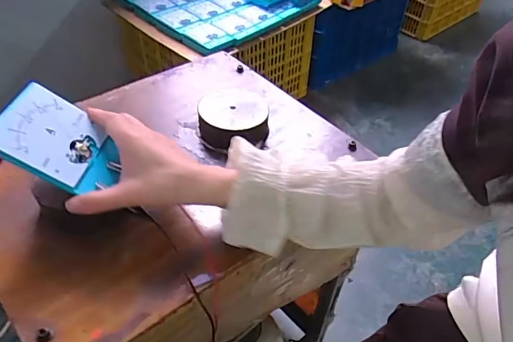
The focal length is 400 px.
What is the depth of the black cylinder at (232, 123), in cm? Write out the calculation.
Endpoints: (197, 120), (268, 120)
Real size: about 9.6 cm
Apparent size = 268 - 197 = 71 px
Depth = focal length * real size / apparent size = 400 * 9.6 / 71 = 54.1 cm
